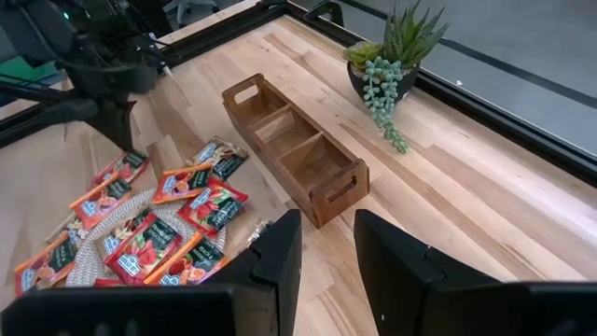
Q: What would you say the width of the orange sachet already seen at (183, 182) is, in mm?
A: 72 millimetres.
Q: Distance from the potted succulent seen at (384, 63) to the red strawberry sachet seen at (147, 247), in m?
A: 0.369 metres.
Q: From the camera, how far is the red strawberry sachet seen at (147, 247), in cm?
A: 35.2 centimetres.
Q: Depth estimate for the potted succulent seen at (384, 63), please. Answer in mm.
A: 389 millimetres.
